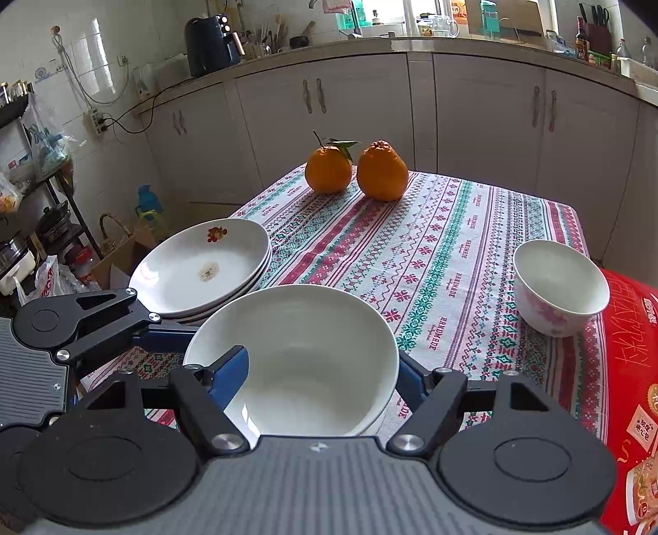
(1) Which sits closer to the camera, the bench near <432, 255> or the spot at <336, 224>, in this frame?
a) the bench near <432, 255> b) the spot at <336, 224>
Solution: a)
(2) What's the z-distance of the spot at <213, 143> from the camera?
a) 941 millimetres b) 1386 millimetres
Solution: b)
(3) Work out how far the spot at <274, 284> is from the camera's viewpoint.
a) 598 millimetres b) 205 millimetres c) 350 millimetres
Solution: c)
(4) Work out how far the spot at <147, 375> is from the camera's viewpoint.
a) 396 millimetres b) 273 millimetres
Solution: b)
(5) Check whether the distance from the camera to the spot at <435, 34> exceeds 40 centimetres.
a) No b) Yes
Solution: b)
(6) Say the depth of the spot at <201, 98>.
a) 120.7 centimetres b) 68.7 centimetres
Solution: a)
